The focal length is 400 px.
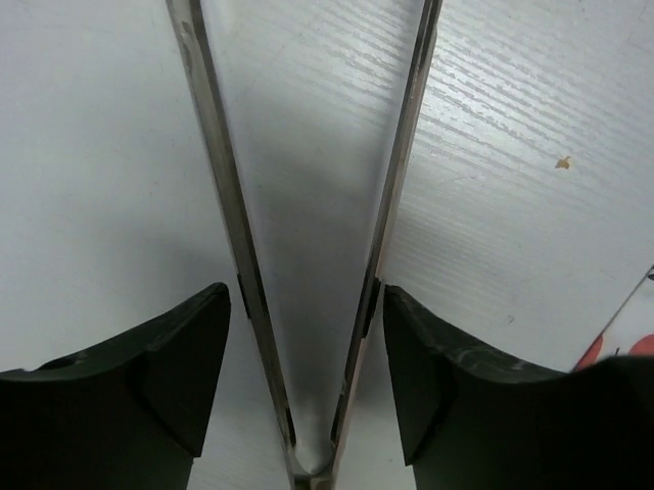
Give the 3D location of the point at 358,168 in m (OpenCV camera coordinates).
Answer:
(0.014, -0.029, 0.146)

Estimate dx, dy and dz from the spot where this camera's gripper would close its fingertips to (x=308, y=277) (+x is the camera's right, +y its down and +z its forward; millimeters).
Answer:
(1, -6, 10)

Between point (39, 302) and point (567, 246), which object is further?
point (39, 302)

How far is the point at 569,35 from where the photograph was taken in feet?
0.418

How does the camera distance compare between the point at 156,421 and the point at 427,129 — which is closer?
the point at 156,421

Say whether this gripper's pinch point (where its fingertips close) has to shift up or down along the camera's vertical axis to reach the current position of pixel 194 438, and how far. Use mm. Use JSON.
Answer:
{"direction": "down", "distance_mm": 37}

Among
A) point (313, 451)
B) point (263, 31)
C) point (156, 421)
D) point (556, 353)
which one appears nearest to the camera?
point (156, 421)

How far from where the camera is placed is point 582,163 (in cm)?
13.8

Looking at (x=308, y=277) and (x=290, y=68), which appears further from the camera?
(x=308, y=277)

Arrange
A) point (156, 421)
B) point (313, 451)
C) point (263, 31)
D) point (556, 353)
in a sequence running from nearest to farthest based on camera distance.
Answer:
point (156, 421), point (263, 31), point (556, 353), point (313, 451)

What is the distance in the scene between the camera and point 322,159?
0.146 m

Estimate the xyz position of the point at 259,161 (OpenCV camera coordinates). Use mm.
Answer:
(-22, -32, 148)

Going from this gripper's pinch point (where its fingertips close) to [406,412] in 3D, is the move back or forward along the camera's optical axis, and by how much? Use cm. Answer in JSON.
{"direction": "back", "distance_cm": 3.8}

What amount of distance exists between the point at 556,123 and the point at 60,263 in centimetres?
19.9

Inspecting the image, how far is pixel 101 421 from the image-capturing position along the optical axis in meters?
0.066

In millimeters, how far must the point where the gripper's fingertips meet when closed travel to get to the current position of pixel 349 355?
38

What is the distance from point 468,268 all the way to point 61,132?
0.538ft

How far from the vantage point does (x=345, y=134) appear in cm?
14.3

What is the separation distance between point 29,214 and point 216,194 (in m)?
0.081

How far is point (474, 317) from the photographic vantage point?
158mm

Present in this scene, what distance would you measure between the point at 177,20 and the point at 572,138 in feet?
0.466

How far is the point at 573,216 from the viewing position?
5.64 inches

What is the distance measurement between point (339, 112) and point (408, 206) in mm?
42

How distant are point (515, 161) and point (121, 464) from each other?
143 mm

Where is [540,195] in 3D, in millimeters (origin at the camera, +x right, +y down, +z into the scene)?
(79, -19, 142)

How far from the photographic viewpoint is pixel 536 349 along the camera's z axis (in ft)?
0.522

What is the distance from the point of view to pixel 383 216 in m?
0.150
